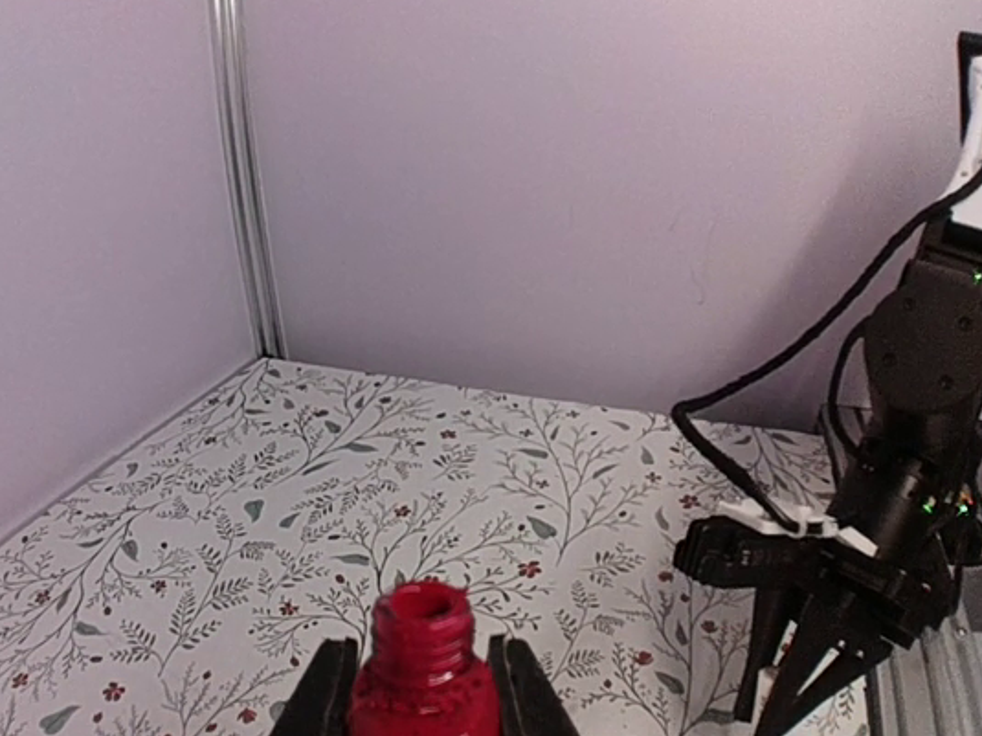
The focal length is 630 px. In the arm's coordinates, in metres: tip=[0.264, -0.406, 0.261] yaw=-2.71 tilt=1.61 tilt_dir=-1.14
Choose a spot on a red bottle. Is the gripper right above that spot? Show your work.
Red bottle: pixel (423, 714)
Where the gripper would land: below the picture
Gap right in the picture ≈ 0.002 m
Gap up in the picture ≈ -0.023 m (as if seen from straight overhead; perspective puts the point's pixel above the landing spot)
Picture right, in the arm's axes = (cos(yaw), sin(yaw)) = (cos(-2.71), sin(-2.71)) = (-0.908, -0.418)
Picture up, in the arm's axes = (-sin(yaw), cos(yaw)) = (0.418, -0.908)
Move = gap right × picture right + gap up × picture up = 0.002 × (-0.908, -0.418) + (-0.023) × (0.418, -0.908) = (-0.011, 0.020) m
Goal = tip + move = (0.264, -0.406) + (-0.011, 0.020) = (0.253, -0.386) m
Length of the move = √((-0.011)² + 0.020²) = 0.023 m
Lined up (within 0.02 m)? 0.023 ≥ 0.02, so no
